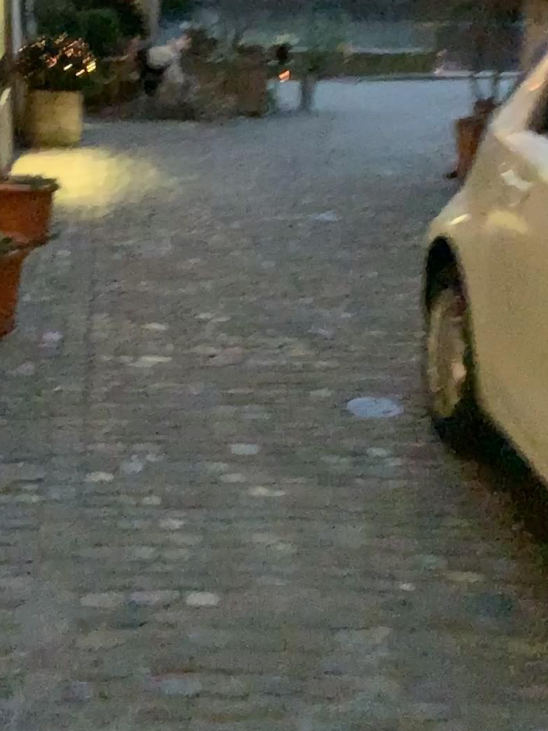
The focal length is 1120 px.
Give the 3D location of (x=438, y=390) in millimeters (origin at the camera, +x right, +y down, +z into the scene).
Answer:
(525, 77, 3656)

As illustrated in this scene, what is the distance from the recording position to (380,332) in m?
4.61

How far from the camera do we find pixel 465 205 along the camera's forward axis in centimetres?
344

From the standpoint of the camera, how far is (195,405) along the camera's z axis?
3.82 metres

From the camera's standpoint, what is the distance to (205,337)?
4468 mm

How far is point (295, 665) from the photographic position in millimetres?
2371

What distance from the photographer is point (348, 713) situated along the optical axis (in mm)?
2229

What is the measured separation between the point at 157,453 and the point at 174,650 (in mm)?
1062

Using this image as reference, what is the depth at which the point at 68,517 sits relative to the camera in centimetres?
294

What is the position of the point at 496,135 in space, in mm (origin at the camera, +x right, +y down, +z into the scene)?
(633, -653, 3186)

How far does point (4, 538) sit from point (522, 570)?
1.29m

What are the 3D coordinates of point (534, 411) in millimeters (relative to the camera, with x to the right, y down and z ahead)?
(631, 109, 2800)

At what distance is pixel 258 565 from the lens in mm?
2782

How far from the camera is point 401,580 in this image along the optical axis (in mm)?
2764
